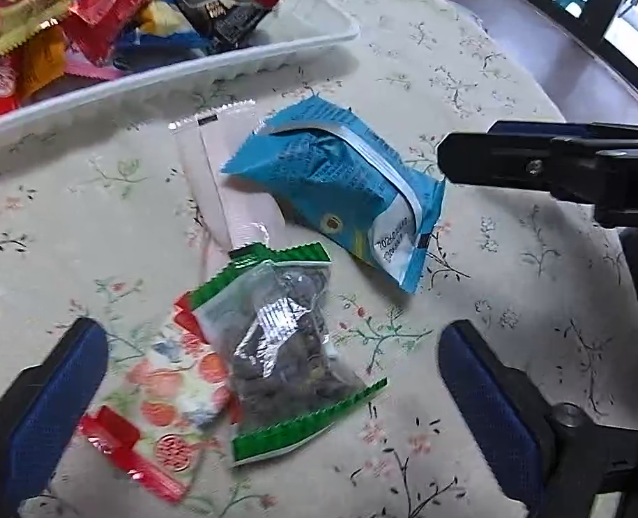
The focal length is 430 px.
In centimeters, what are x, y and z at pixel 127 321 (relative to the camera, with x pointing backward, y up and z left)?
(-16.2, -2.7, 7.7)

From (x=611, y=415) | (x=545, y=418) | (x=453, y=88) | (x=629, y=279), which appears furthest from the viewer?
(x=453, y=88)

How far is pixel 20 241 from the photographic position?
0.17 meters

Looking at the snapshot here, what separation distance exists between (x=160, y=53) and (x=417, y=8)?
26.2cm

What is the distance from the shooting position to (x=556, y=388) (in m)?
0.18

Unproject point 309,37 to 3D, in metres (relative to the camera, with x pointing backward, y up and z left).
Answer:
(-0.259, 0.145, 0.004)

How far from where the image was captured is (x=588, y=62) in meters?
1.61

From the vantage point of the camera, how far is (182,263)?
17.9cm

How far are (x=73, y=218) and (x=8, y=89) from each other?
97mm

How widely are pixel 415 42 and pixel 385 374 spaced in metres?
0.27

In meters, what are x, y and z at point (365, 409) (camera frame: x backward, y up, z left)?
(-0.164, -0.060, -0.019)

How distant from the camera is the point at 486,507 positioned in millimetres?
146

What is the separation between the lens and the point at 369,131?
192 millimetres

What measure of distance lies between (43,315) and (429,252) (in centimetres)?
18.1

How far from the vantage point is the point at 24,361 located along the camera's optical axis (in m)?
0.14

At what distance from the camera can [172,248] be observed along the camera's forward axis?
7.16 inches

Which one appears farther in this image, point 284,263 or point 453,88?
point 453,88

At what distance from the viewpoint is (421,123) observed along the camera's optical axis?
26.2cm

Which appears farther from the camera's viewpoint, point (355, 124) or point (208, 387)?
point (355, 124)

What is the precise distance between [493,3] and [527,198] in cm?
196.1

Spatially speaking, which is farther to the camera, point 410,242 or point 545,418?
point 410,242

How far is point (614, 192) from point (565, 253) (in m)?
0.14

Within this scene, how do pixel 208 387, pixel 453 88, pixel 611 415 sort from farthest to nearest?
pixel 453 88, pixel 611 415, pixel 208 387
